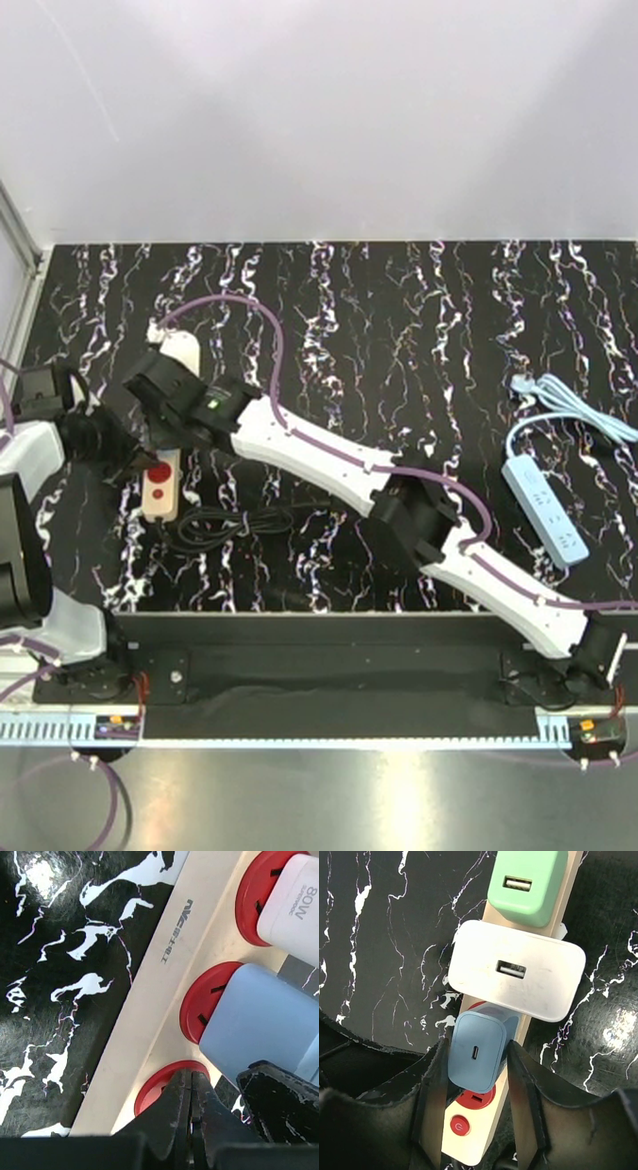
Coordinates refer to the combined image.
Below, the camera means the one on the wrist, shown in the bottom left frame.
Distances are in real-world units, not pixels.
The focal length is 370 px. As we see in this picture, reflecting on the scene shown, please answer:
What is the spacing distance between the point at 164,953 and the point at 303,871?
0.183 feet

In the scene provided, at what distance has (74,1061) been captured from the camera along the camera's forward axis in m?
0.16

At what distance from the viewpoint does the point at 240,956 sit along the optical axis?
0.450 feet

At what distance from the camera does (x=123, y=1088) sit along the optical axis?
0.15m

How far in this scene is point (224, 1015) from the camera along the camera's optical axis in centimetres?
13.3

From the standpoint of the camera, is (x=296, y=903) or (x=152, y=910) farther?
(x=152, y=910)

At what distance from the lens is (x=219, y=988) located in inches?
5.36

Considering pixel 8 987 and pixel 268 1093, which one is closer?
pixel 268 1093

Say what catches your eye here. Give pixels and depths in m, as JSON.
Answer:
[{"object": "beige power strip", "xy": [209, 894], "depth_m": 0.126}]

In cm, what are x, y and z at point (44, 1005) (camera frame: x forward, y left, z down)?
(14.3, 4.3, -0.2)

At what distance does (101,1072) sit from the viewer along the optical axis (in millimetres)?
163

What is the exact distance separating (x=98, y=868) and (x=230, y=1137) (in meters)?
0.10

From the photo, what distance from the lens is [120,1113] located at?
0.485 feet

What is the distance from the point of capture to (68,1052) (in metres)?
0.16

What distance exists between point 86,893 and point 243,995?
0.212 ft

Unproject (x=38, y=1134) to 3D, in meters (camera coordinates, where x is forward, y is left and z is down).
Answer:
(0.171, 0.055, 0.057)

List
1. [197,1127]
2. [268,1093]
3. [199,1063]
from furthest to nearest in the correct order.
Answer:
[199,1063]
[268,1093]
[197,1127]

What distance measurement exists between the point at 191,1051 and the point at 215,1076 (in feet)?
0.08
